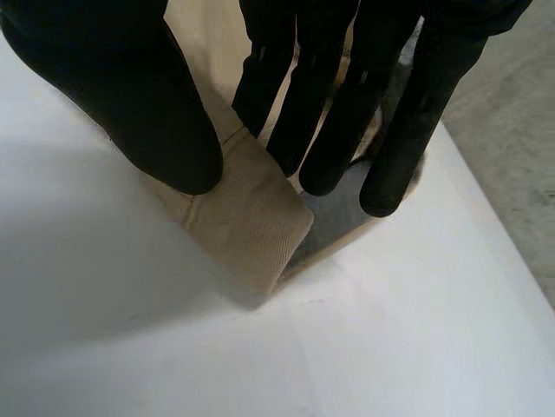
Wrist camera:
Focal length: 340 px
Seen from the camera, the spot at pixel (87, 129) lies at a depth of 13 cm.
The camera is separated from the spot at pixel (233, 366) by 12 cm.
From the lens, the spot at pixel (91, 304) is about 10 cm away.
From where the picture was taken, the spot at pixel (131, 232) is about 12 cm away.
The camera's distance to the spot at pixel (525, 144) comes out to 54 cm.
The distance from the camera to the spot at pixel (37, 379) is 9 cm.
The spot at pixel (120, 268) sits 11 cm from the camera.
